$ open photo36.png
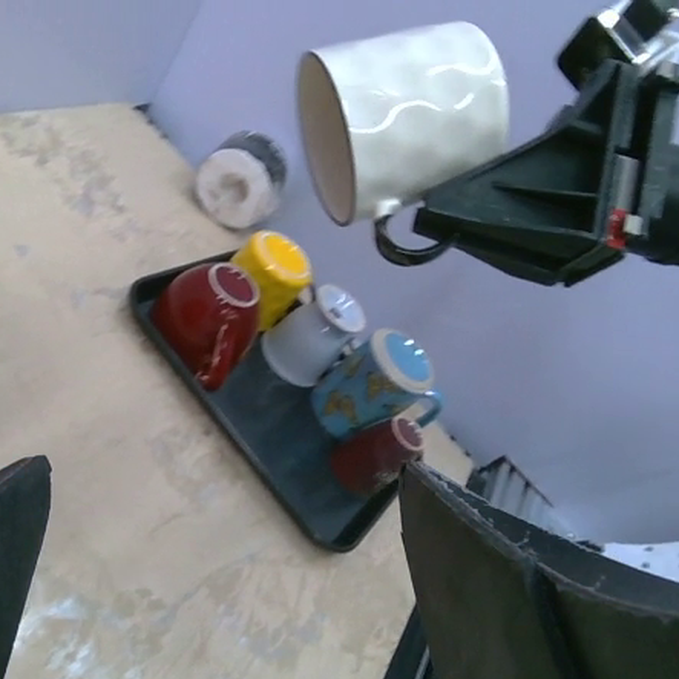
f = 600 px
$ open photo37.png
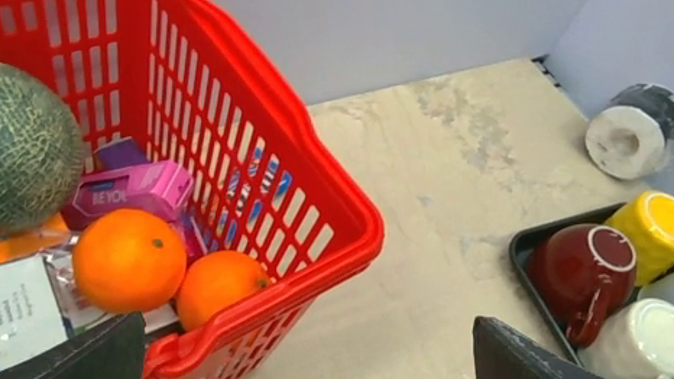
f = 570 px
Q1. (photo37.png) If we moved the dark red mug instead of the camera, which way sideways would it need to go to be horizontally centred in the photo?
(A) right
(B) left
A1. (B) left

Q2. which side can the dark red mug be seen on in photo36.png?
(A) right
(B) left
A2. (B) left

